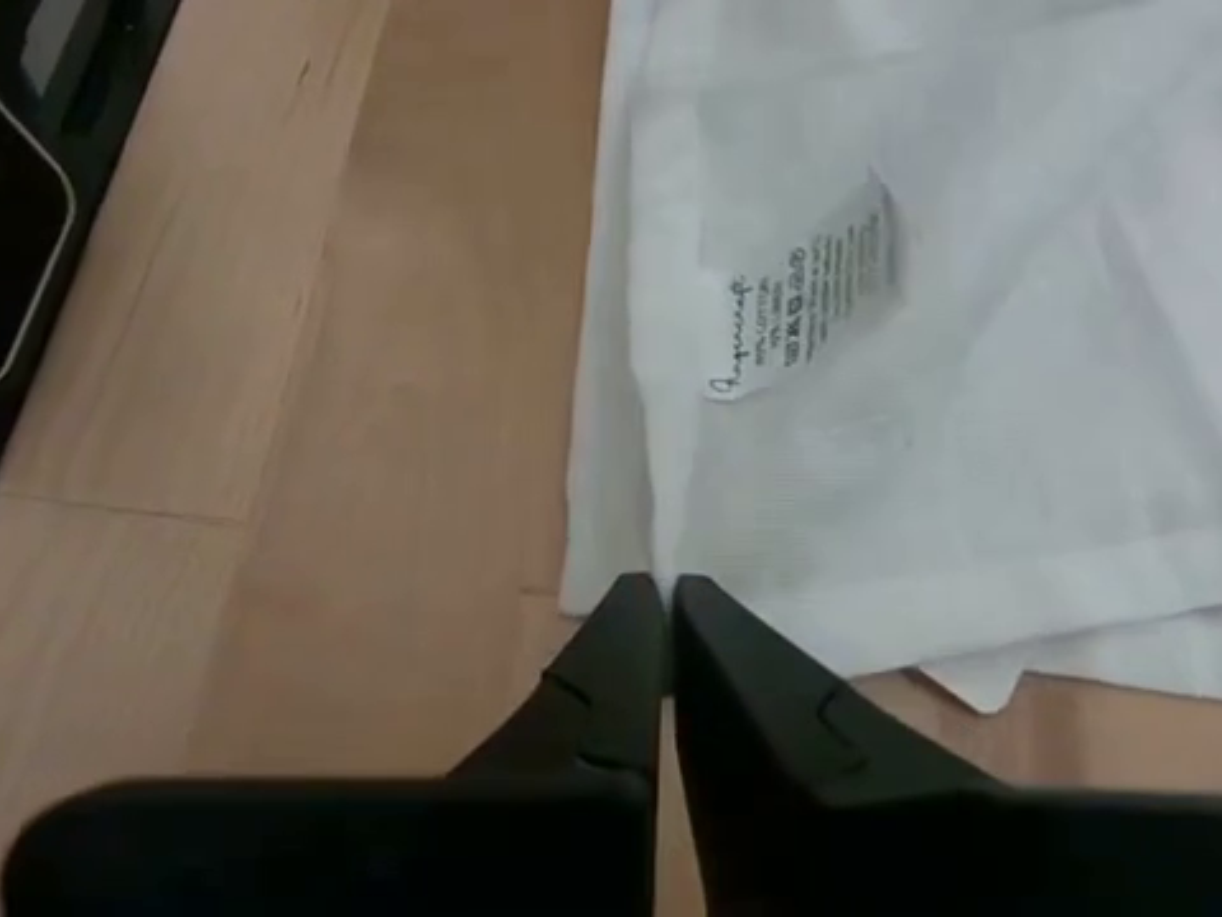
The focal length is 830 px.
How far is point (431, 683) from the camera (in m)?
0.129
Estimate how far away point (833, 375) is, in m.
0.144
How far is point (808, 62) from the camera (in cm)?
16.9
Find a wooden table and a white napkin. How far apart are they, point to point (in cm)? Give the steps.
Wooden table: pixel (362, 383), depth ≈ 14.7 cm
White napkin: pixel (1050, 332), depth ≈ 15.2 cm
Gap in the image plane ≈ 12.6 cm
Depth gap = 15.2 - 14.7 = 0.5 cm
Straight-line distance = sqrt(gap in the image plane^2 + depth gap^2) = sqrt(12.6^2 + 0.5^2) = 12.6 cm
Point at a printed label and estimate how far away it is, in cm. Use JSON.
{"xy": [810, 291], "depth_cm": 14.9}
